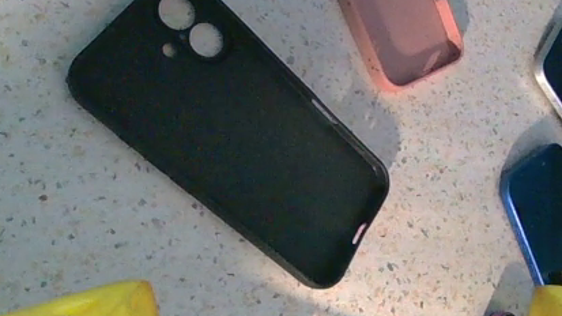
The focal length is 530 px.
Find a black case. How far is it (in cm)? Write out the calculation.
Pixel: (232, 132)
Edge pixels: (115, 17), (353, 255)
Size in pixels = √((353 − 115)² + (255 − 17)²) = 337 px
True size ≈ 15.1 cm
Depth = focal length × true size ÷ size in pixels = 530 × 15.1 ÷ 337 = 23.7 cm
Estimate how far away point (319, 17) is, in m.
0.281
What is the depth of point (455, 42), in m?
0.333
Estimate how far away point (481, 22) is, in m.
0.361
